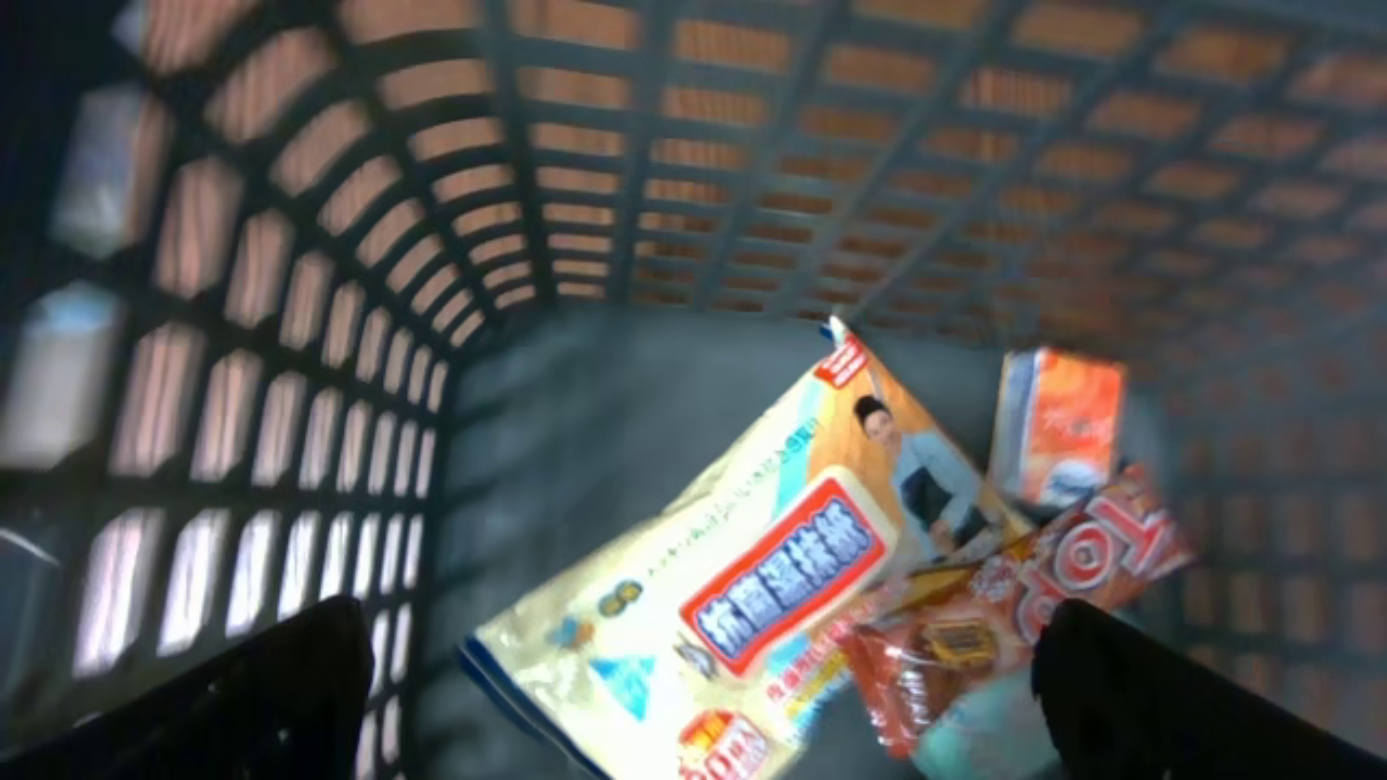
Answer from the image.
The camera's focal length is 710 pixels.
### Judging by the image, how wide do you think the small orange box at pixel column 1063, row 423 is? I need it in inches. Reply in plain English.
Side to side, the width of the small orange box at pixel column 1063, row 423 is about 2.4 in.

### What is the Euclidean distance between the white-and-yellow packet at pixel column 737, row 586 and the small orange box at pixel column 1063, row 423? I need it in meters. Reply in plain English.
Taking depth into account, the white-and-yellow packet at pixel column 737, row 586 and the small orange box at pixel column 1063, row 423 are 0.179 m apart.

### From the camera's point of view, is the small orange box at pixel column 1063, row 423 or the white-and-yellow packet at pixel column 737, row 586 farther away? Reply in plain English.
Ranking the white-and-yellow packet at pixel column 737, row 586 and the small orange box at pixel column 1063, row 423 by depth, the farther comes out as the small orange box.

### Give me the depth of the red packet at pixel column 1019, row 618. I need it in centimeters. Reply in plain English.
The z-distance from the camera to the red packet at pixel column 1019, row 618 is 30.7 cm.

